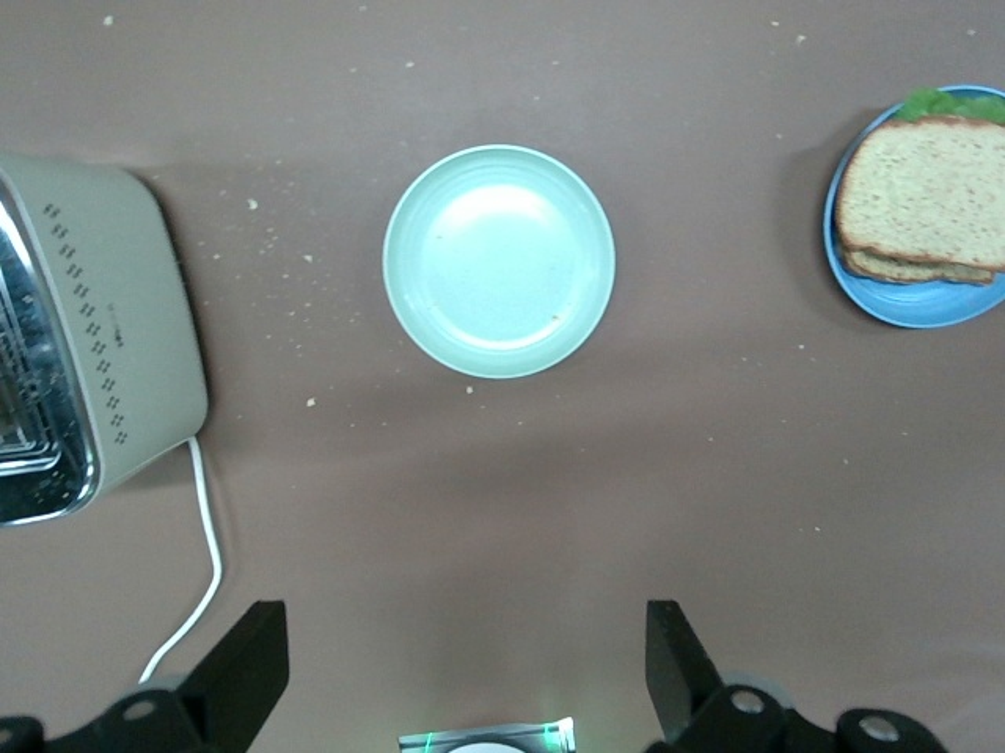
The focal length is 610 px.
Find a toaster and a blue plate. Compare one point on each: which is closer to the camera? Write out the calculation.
Toaster: at (102, 383), depth ≈ 41.7 cm
Blue plate: at (497, 242), depth ≈ 53.7 cm
Comparison: 41.7 < 53.7
Closer to the camera: toaster
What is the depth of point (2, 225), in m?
0.364
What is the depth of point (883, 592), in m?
0.634
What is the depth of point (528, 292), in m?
0.548
